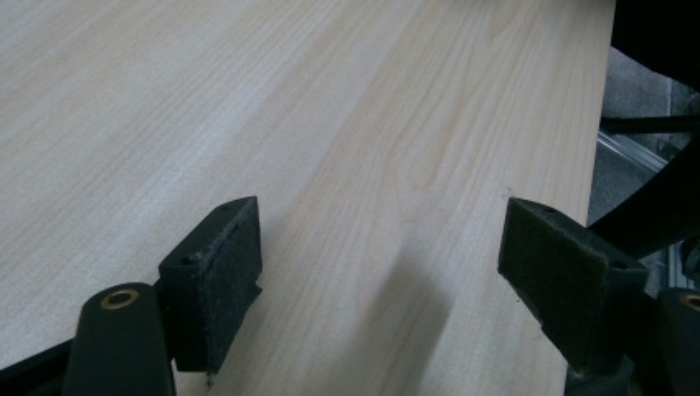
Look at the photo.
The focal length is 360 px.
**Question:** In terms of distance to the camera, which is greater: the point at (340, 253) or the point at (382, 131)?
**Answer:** The point at (382, 131).

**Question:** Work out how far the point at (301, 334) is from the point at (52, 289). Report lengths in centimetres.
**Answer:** 6.5 centimeters.

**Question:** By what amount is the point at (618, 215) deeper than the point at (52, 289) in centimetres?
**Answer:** 28.9 centimeters.

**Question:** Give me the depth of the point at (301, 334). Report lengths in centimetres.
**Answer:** 10.3 centimeters.

